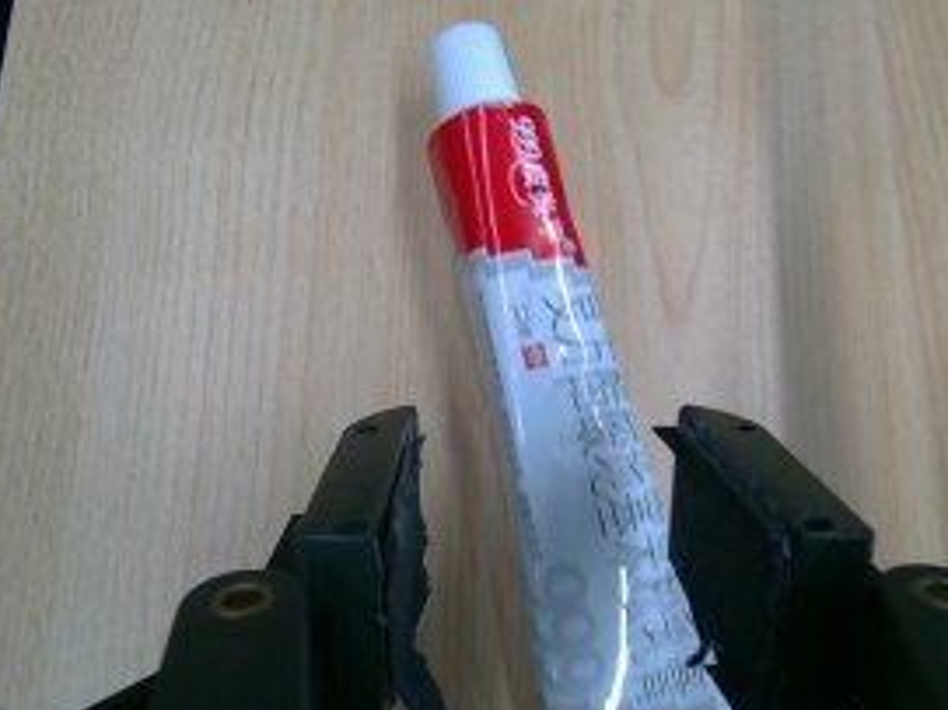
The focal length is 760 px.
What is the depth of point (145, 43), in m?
0.143
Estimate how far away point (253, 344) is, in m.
0.132
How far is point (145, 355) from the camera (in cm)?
13.0
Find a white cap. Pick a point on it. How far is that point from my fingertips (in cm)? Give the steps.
Where the fingertips would meet: at (544, 457), depth: about 11.2 cm
White cap: at (474, 78), depth: about 12.9 cm
Forward = object depth - fingertip depth = 12.9 - 11.2 = 1.7 cm
Right of the fingertips: about -1.1 cm
Down from the fingertips: about -6.3 cm
Total distance = sqrt(forward^2 + right^2 + down^2) = sqrt(1.7^2 + (-1.1)^2 + (-6.3)^2) = 6.6 cm
